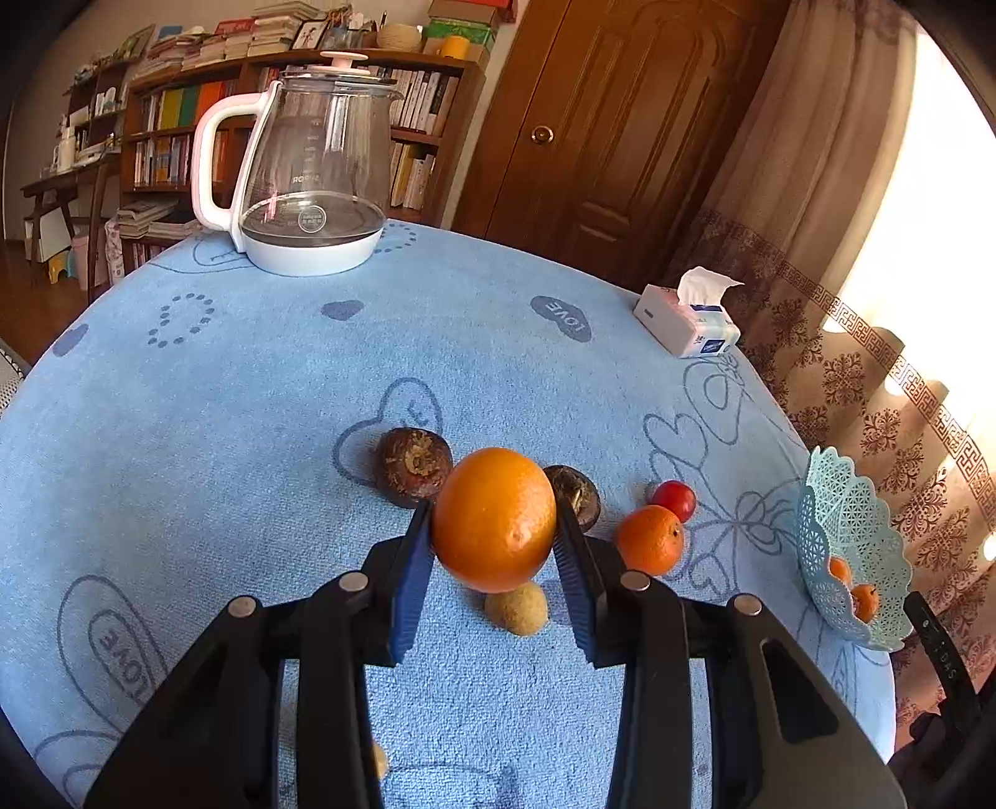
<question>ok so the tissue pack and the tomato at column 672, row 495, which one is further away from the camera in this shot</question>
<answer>the tissue pack</answer>
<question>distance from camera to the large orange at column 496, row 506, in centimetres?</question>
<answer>9.9 cm</answer>
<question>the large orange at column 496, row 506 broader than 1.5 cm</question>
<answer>yes</answer>
